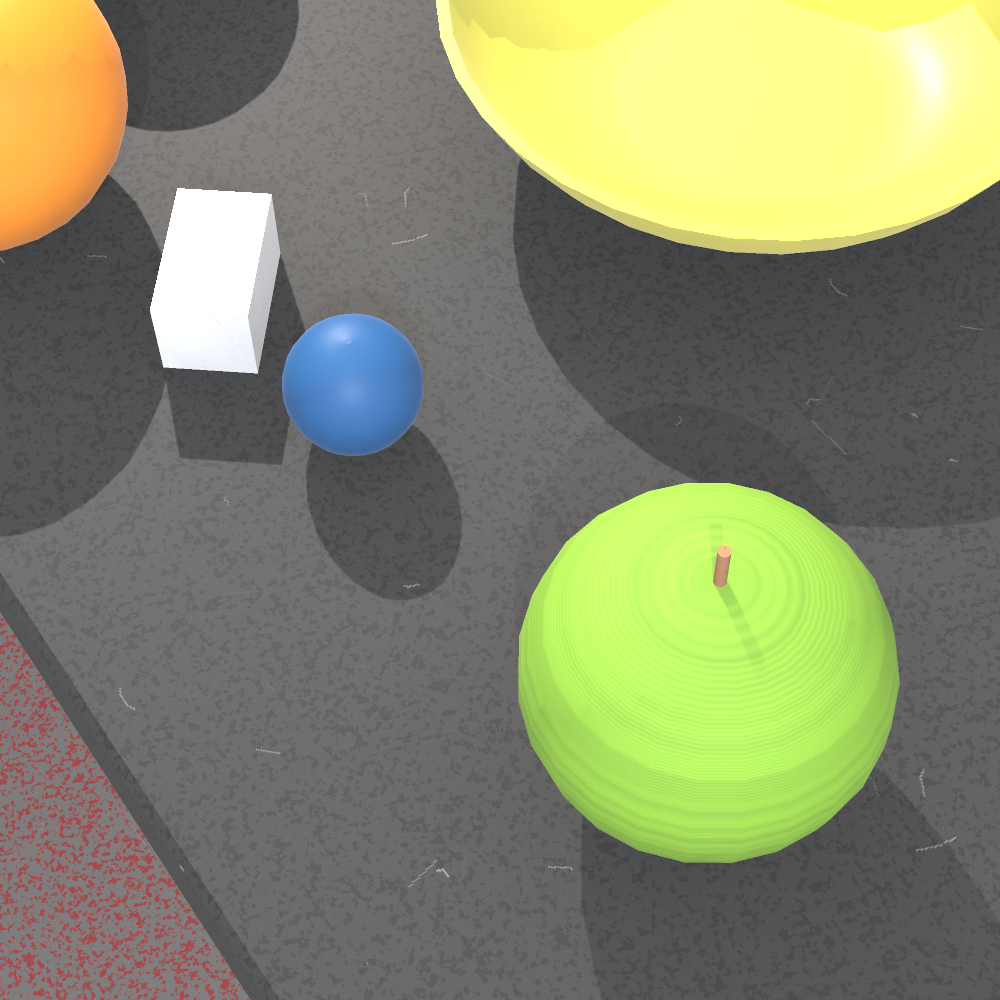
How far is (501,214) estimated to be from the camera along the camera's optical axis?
1.687 feet

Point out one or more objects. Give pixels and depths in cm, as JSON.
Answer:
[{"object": "ball", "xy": [353, 384], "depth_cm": 45.1}]

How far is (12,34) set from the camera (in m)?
0.461

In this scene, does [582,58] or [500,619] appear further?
[582,58]

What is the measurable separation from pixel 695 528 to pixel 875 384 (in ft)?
0.381

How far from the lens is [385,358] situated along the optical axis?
1.488 feet

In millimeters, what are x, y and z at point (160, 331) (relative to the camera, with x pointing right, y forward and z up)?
(-78, 478, 38)

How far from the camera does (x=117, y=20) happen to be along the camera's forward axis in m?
0.552

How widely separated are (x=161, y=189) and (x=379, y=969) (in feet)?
0.692

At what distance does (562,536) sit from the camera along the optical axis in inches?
18.22

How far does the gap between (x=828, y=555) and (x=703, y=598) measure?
2.8 centimetres

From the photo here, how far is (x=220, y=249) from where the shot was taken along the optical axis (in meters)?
0.481

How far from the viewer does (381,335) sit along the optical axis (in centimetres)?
45.6

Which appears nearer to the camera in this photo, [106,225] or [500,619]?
[500,619]

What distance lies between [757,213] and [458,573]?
0.401 ft

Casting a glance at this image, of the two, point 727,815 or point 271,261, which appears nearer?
point 727,815

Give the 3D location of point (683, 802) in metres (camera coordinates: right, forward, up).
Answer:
(0.033, 0.377, -0.054)

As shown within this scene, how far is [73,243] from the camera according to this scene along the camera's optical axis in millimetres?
510
